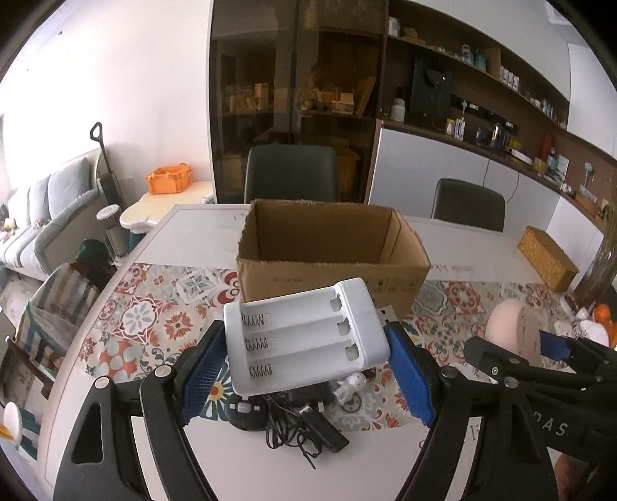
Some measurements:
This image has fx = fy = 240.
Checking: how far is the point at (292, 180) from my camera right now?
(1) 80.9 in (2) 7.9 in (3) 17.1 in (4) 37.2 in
(4) 37.2 in
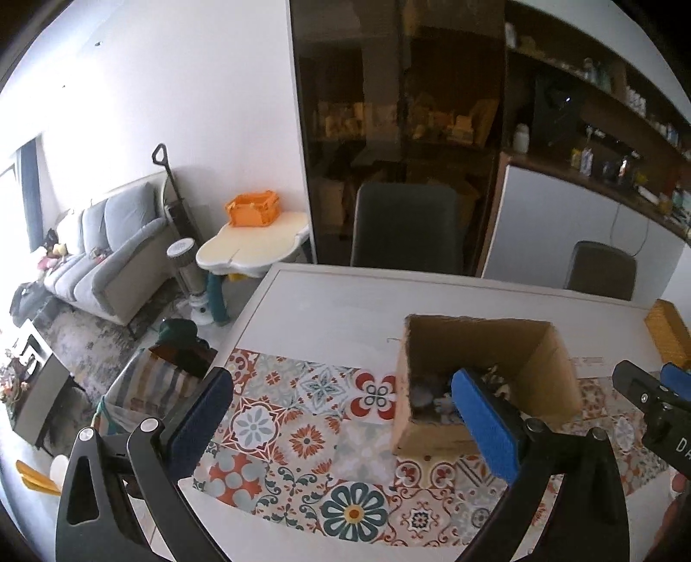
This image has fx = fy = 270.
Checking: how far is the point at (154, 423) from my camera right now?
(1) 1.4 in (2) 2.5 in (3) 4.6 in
(2) 2.5 in
